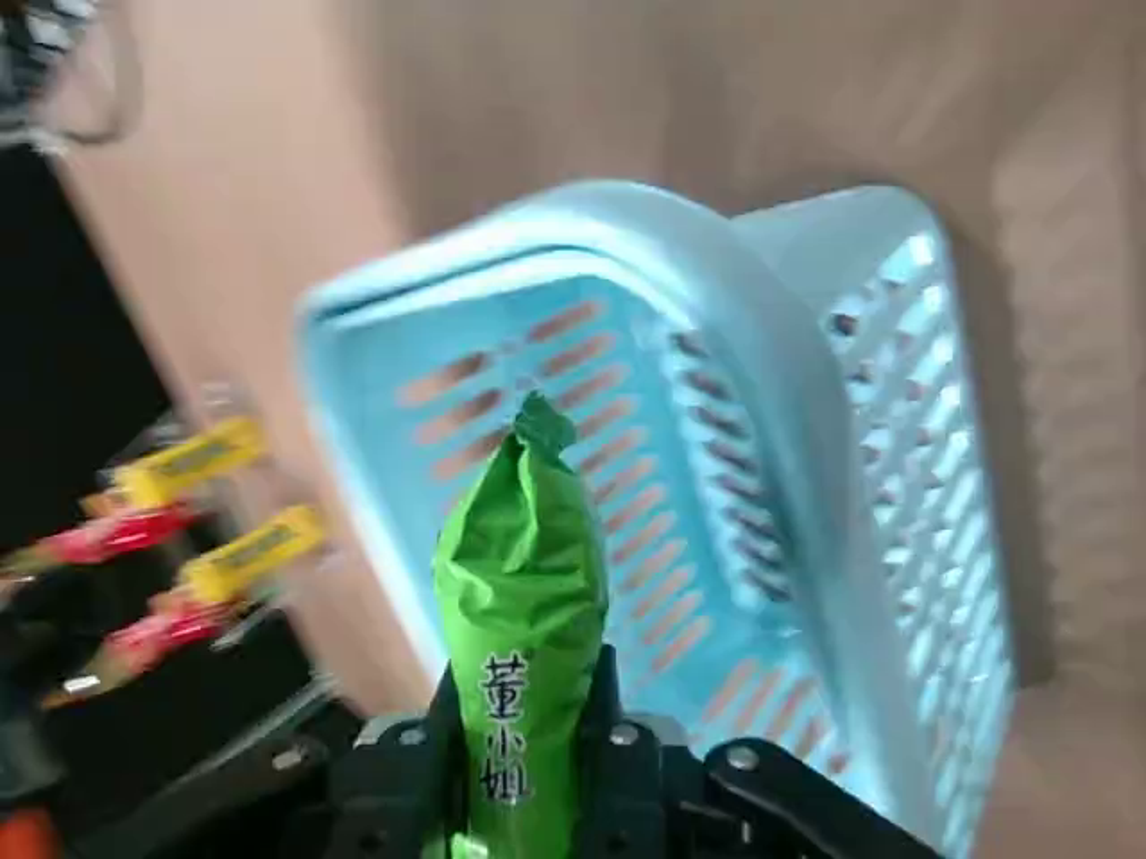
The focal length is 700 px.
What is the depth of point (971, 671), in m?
0.266
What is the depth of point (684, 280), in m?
0.128
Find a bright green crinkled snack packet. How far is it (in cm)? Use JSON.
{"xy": [520, 564], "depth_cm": 11.9}
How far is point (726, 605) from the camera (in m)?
0.434
